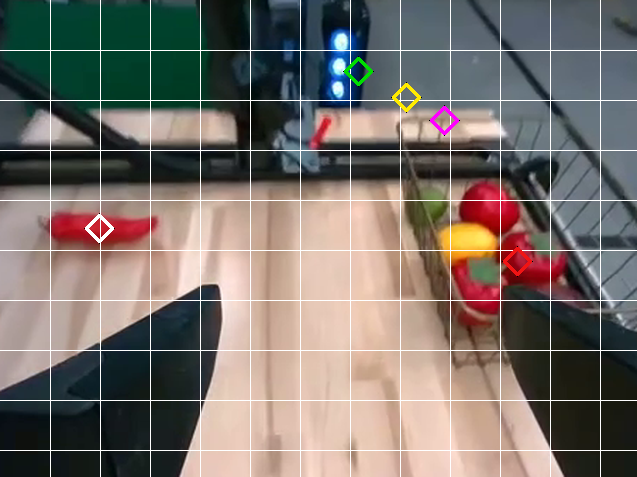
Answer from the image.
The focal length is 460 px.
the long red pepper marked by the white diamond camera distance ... 528 mm
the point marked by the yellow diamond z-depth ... 2457 mm
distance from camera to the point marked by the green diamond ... 2122 mm
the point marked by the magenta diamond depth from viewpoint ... 744 mm
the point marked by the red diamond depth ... 476 mm
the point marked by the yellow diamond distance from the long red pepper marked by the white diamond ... 2192 mm
